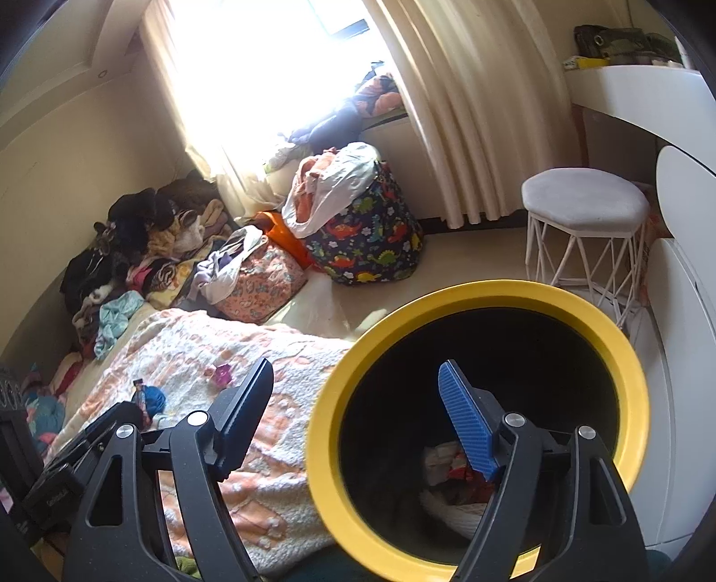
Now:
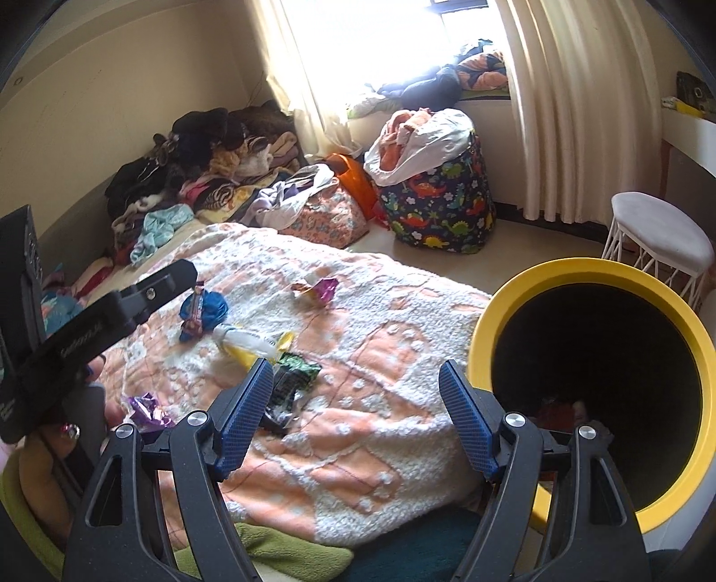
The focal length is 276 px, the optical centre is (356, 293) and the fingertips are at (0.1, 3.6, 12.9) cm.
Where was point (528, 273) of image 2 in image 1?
[380, 324]
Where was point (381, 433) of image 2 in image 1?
[262, 488]
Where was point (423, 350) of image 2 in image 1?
[294, 416]
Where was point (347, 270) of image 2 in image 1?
[244, 350]
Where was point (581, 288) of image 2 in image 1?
[454, 317]
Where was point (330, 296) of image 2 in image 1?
[225, 379]
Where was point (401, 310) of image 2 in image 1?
[278, 382]
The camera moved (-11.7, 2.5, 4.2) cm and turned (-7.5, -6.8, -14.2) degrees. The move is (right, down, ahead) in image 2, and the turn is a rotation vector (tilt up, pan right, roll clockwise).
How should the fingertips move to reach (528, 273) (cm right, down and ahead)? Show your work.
Same point in image 1: (380, 324)
Lens distortion: too large to triangulate
Depth ≈ 23.1 cm
Right of the camera ≈ 16.9 cm
Down from the camera ≈ -2.0 cm
Offset = (right, down, depth) − fingertips = (16.9, -2.0, 23.1) − (0.1, 3.6, 12.9) = (16.8, -5.6, 10.2) cm
If I closed now, would that point be between the fingertips? no
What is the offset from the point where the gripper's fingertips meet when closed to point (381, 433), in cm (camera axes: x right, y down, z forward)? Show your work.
Same point in image 1: (262, 488)
Lens distortion: too large to triangulate
Depth ≈ 18.1 cm
Right of the camera ≈ 1.9 cm
Down from the camera ≈ 10.1 cm
Offset = (right, down, depth) − fingertips = (1.9, 10.1, 18.1) − (0.1, 3.6, 12.9) = (1.8, 6.5, 5.2) cm
If I closed now, would that point be between the fingertips? no
